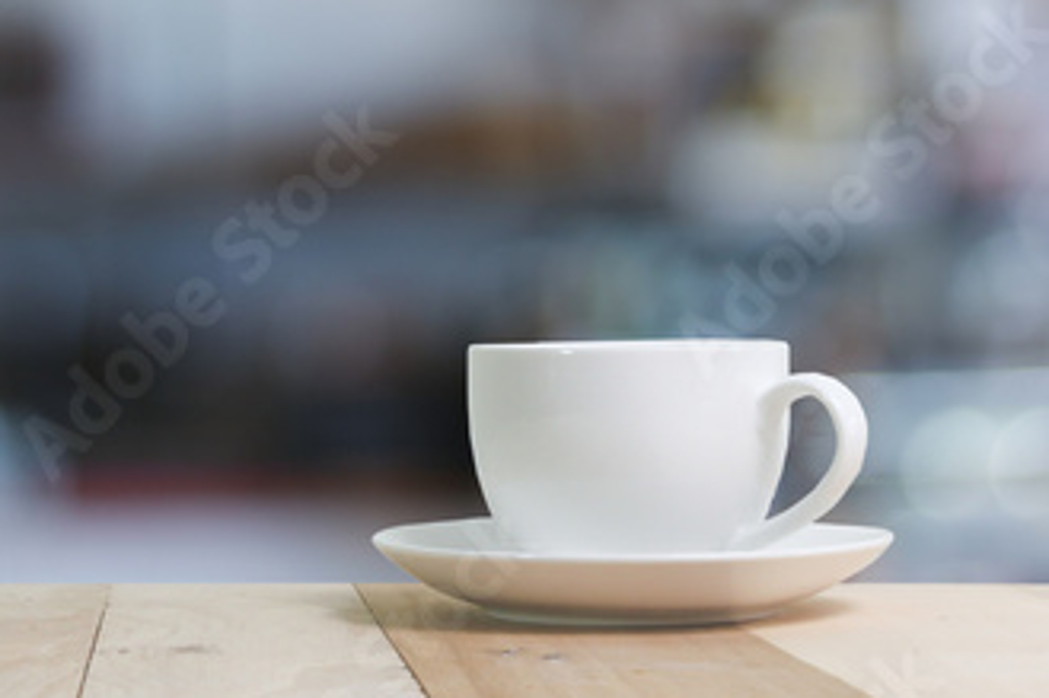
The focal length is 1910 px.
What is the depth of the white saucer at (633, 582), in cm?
68.5
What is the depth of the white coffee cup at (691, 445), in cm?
72.8
